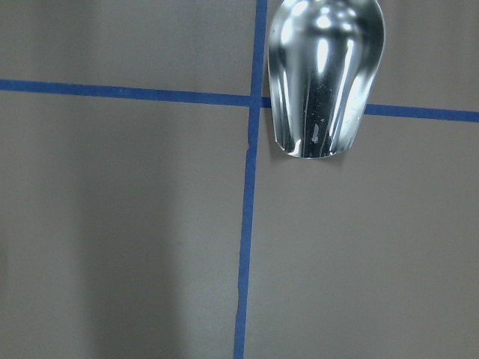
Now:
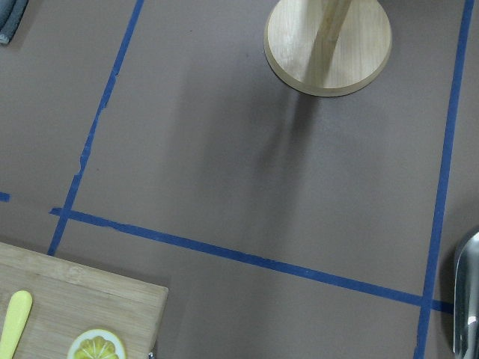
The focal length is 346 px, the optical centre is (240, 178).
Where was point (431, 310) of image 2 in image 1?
[261, 109]
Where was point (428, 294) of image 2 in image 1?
[256, 92]
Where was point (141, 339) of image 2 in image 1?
out of view
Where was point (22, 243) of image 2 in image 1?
out of view
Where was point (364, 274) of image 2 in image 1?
[185, 82]
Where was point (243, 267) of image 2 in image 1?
[47, 99]
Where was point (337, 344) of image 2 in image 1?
[167, 161]
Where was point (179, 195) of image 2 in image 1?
out of view
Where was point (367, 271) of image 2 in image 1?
[189, 78]
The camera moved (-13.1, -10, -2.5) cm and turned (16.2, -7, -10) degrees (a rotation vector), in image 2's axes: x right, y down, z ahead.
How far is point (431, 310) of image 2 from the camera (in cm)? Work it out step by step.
Match in image 1: (261, 109)
Lens distortion: small
Without the rotation = (261, 109) rotated by (-16.2, 7, 10) degrees = (307, 216)
Disparity in x = 307 - 431 = -124 px
Pixels from centre = 307 - 240 = 67 px
Depth = (focal length * move right - pixels from centre * move ahead) / disparity = (346 * (-13.1) - 67 * (-2.5)) / (-124) = (-4532.6 - (-167.5)) / (-124) = -4365.1 / (-124) = 35.2 cm
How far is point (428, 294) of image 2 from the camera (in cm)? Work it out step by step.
Match in image 1: (256, 92)
Lens distortion: small
Without the rotation = (256, 92) rotated by (-16.2, 7, 10) degrees = (304, 198)
Disparity in x = 304 - 428 = -124 px
Pixels from centre = 304 - 240 = 64 px
Depth = (focal length * move right - pixels from centre * move ahead) / disparity = (346 * (-13.1) - 64 * (-2.5)) / (-124) = (-4532.6 - (-160)) / (-124) = -4372.6 / (-124) = 35.3 cm
